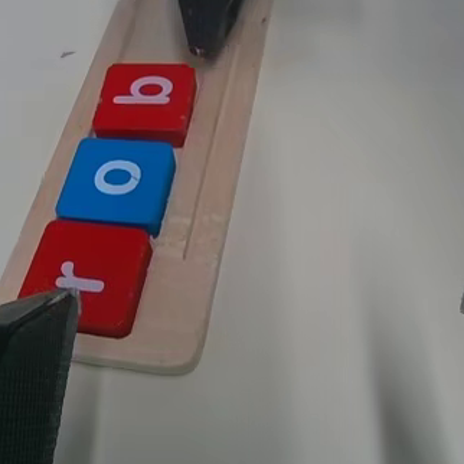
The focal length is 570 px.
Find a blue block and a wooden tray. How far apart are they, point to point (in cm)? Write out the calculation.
Blue block: pixel (120, 179), depth ≈ 17.0 cm
Wooden tray: pixel (164, 342), depth ≈ 14.7 cm
Offset in the image plane ≈ 4.8 cm
Depth offset = 17.0 − 14.7 = 2.3 cm
Total distance = √(offset in the image plane² + depth offset²) = √(4.8² + 2.3²) = 5.3 cm
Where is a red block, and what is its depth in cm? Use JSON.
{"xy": [146, 100], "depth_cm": 18.7}
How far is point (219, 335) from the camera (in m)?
0.151
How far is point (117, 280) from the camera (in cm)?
15.2
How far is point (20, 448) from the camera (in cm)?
7.6
